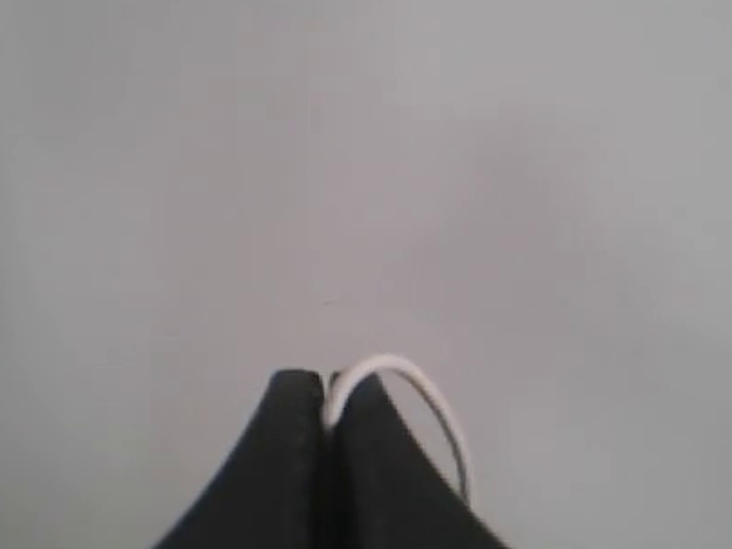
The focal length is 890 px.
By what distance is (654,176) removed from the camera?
0.490 metres

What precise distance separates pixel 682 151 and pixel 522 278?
0.381 ft

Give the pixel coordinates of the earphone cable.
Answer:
(426, 383)

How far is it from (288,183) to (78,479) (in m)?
0.351

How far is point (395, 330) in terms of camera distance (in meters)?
0.590

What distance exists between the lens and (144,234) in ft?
2.176

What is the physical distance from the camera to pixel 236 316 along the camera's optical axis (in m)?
0.646

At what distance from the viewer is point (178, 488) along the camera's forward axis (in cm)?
72.2

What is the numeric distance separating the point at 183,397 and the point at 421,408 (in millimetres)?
198

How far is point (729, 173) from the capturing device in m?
0.475

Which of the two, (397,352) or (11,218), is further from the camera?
(11,218)

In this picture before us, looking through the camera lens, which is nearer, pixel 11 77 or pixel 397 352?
pixel 397 352

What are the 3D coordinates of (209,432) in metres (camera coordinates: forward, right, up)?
(0.691, -0.120, -0.119)

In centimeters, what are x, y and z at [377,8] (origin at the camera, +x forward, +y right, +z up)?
(53.0, 0.7, 16.1)

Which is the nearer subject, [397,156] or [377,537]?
[377,537]

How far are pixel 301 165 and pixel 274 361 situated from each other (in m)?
0.147

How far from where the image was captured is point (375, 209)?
56.9 centimetres

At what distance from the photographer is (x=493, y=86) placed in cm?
51.3
